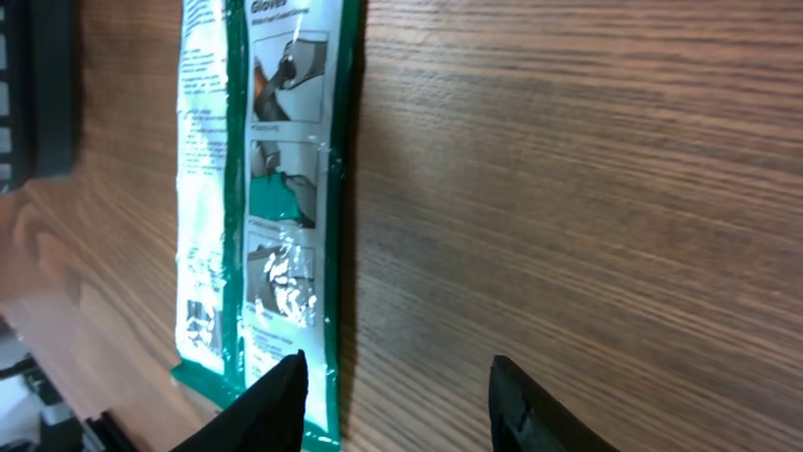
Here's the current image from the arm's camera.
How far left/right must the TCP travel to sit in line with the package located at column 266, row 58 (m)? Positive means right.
-0.063
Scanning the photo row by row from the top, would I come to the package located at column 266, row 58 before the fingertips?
yes
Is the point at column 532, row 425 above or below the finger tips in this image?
below
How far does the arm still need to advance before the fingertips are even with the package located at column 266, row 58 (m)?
0.136
